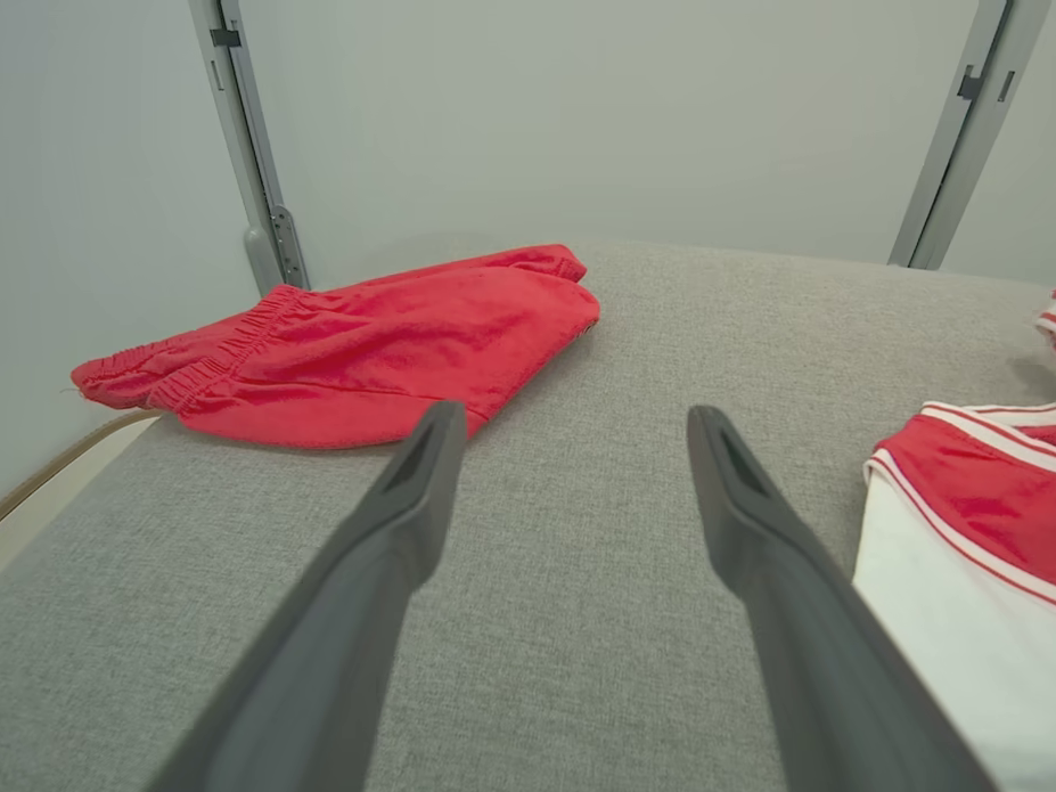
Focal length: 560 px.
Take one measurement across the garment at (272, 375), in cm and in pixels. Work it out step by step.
True span ~ 28.1 cm
Edge pixels: (101, 403), (589, 326)
Span in pixels = sqrt((589 - 101)**2 + (403 - 326)**2) = 494 px
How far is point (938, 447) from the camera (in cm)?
24.8
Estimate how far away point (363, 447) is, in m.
0.265
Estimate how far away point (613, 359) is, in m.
0.322
